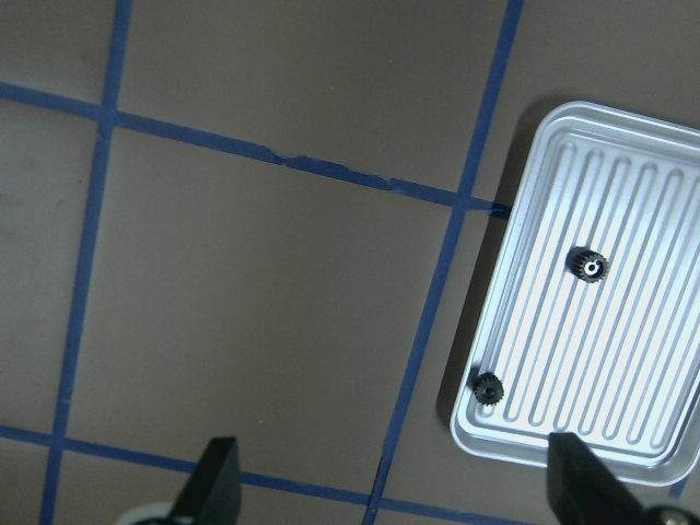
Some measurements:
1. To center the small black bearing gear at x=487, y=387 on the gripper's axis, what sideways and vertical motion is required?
Right by 8.4 centimetres and down by 5.0 centimetres.
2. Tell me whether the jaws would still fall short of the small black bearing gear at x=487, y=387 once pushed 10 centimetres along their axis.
Yes.
